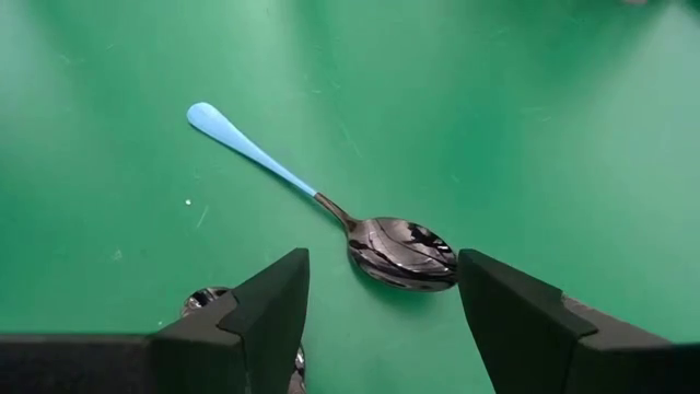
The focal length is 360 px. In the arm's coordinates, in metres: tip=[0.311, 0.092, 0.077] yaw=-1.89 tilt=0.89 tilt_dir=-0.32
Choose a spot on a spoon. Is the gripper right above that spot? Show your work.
Spoon: pixel (397, 251)
Spot straight below the gripper: (372, 319)
Gap right in the image: about 0.013 m
Gap up in the image: about 0.031 m
Image right, in the arm's axes = (cos(yaw), sin(yaw)) = (cos(-1.89), sin(-1.89)) = (-0.314, -0.949)
Image up, in the arm's axes = (-sin(yaw), cos(yaw)) = (0.949, -0.314)
Move = gap right * image right + gap up * image up = 0.013 * (-0.314, -0.949) + 0.031 * (0.949, -0.314) = (0.025, -0.022) m
Target = tip + move = (0.311, 0.092) + (0.025, -0.022) = (0.336, 0.070) m
Length of the move = sqrt(0.025^2 + (-0.022)^2) = 0.033 m
Lined up (within 0.02 m)? 0.033 >= 0.02, so no
